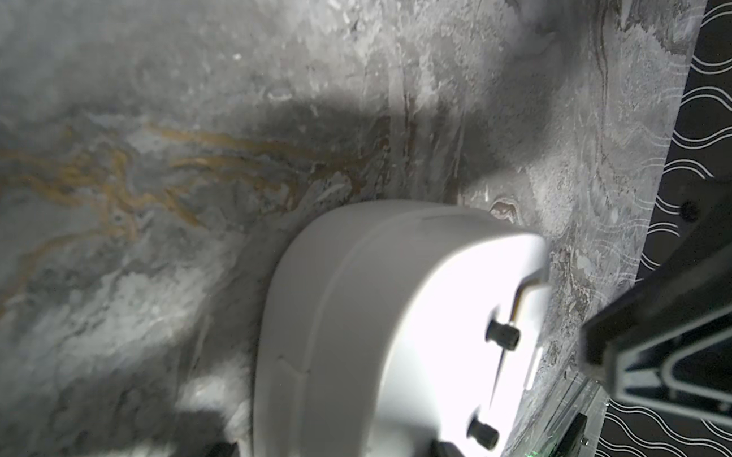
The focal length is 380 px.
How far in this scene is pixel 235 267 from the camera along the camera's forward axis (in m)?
0.081

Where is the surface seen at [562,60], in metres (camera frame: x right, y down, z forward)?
(0.088, -0.071, 0.186)

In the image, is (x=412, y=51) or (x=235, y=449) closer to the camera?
(x=235, y=449)

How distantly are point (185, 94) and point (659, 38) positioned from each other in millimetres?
364

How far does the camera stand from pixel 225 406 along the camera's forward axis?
86 mm

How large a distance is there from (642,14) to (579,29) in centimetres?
11.1

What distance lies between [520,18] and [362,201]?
96mm

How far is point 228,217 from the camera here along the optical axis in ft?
0.254

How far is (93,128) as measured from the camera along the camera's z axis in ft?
0.189

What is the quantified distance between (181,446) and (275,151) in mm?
66

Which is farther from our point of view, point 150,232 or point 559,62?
point 559,62

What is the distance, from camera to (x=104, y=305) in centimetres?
6.3

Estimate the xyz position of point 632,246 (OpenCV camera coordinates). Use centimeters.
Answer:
(30.1, 2.1, 46.0)

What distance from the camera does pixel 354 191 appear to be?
4.09 inches

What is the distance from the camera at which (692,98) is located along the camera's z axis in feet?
1.758

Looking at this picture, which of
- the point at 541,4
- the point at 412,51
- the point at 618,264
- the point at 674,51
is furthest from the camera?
the point at 618,264

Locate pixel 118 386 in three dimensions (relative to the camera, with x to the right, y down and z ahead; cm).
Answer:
(-4.8, 2.8, 6.7)

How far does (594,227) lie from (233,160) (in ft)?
0.998

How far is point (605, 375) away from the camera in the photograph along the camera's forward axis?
129 millimetres

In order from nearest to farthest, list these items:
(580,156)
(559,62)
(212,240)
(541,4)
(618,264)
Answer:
(212,240), (541,4), (559,62), (580,156), (618,264)

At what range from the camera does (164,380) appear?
0.074 meters

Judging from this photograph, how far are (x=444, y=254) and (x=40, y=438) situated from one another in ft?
0.262

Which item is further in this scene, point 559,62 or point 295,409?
point 559,62
